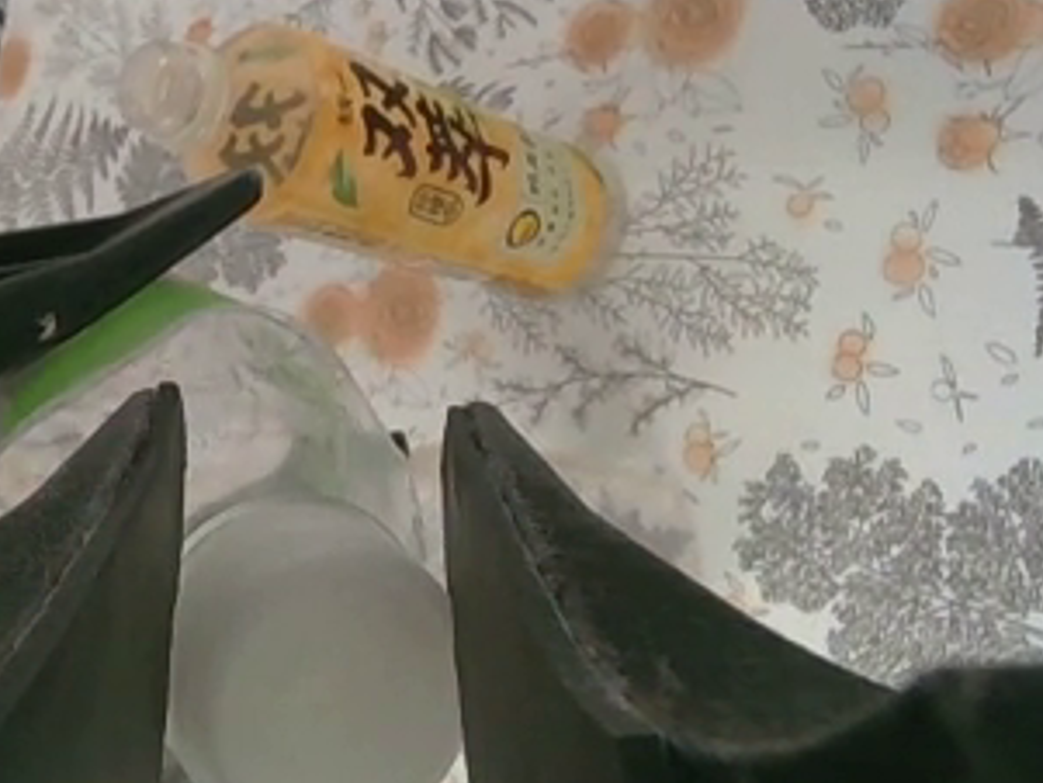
Does the white cap located at <310, 670> lie farther from the camera than the yellow-orange bottle, or closer to it? Answer: Closer.
To head to the white cap located at <310, 670>, should the yellow-orange bottle move down or up in the image? Answer: Down.
camera fixed. does the white cap located at <310, 670> move left or right to get centred horizontally? Answer: Right.
Can you confirm whether the yellow-orange bottle is narrower than 0.03 metres? Answer: Nope.
